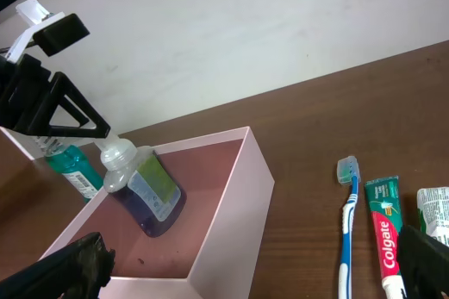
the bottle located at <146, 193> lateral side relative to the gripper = left
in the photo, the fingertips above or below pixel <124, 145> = below
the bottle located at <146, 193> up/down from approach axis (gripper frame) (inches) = 5.1 down
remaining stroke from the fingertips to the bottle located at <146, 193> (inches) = 8.7
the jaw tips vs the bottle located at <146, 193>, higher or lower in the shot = lower
